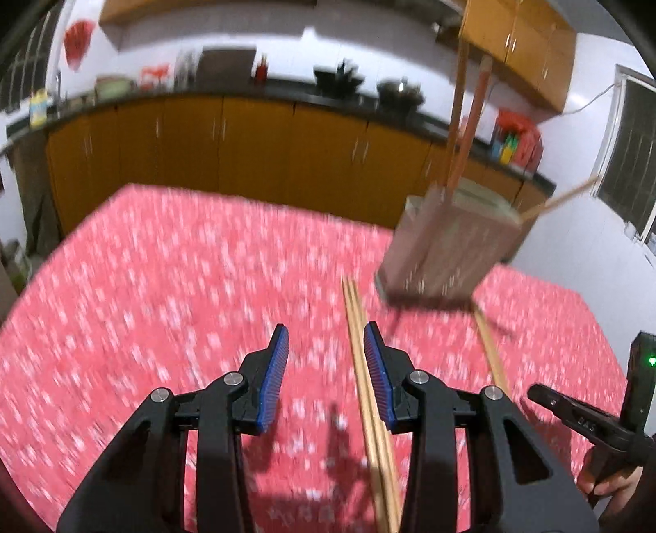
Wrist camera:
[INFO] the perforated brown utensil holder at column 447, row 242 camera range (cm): 23
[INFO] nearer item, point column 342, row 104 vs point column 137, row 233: point column 137, row 233
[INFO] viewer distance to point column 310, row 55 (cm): 129
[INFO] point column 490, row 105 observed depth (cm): 144
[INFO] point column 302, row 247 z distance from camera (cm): 33
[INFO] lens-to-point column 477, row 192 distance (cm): 25
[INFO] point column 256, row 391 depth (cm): 7
